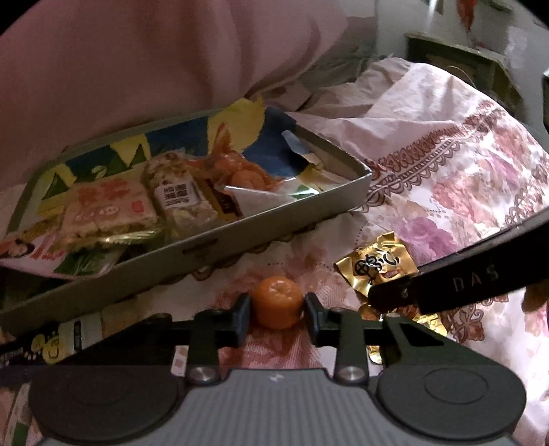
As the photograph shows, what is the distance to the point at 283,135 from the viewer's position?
30.0 centimetres

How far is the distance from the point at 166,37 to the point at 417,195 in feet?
1.526

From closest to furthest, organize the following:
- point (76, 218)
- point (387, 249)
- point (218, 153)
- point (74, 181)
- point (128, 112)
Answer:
point (76, 218) → point (387, 249) → point (218, 153) → point (74, 181) → point (128, 112)

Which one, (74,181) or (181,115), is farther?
(181,115)

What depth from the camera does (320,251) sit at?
20.1 centimetres

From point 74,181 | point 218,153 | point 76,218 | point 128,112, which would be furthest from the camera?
point 128,112

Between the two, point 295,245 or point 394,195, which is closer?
point 295,245

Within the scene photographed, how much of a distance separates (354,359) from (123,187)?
21.1 centimetres

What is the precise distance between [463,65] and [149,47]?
984 mm

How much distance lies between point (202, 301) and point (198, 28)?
415mm

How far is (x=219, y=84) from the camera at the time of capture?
14.99 inches

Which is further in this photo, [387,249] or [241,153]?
[241,153]

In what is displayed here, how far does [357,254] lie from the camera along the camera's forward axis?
196mm

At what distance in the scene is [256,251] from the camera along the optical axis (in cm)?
19.7

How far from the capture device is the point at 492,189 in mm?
278

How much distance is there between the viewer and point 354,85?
1.673ft

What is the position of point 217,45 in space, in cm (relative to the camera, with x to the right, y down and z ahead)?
(-10.1, -32.1, 32.7)

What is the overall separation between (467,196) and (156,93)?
516mm

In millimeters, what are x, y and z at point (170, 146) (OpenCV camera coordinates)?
(-150, -127, 315)

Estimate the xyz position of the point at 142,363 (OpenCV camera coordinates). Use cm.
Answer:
(-4.0, 3.7, 6.0)

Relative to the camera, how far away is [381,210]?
0.246 m

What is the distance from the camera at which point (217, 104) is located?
406 millimetres

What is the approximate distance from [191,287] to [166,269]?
0.023 meters
